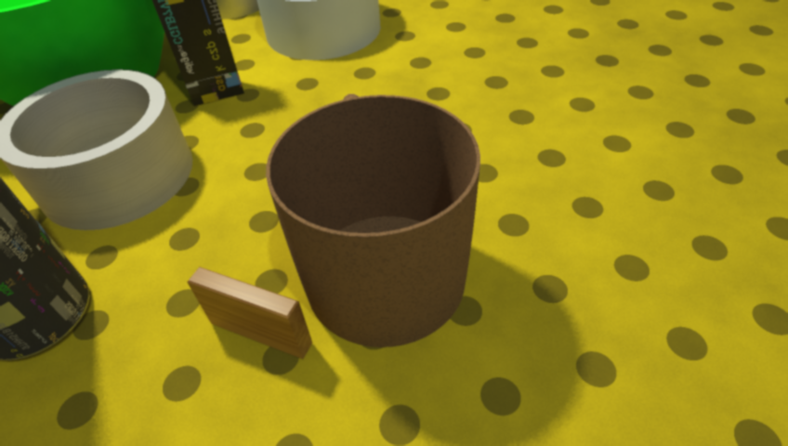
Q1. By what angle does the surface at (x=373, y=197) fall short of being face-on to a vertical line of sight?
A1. about 88°

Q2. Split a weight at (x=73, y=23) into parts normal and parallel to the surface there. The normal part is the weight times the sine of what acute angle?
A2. about 18°

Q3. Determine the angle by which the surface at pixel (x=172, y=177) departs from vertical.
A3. about 0°

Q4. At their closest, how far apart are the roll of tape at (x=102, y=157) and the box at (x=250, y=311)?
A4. about 9.2 cm

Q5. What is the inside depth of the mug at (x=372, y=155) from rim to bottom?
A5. about 7.8 cm

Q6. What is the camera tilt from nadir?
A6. about 43°

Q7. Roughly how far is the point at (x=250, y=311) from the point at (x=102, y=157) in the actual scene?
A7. about 12.6 cm

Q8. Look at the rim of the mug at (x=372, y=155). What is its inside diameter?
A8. about 8.3 cm

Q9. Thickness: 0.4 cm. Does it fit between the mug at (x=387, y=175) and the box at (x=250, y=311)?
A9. yes

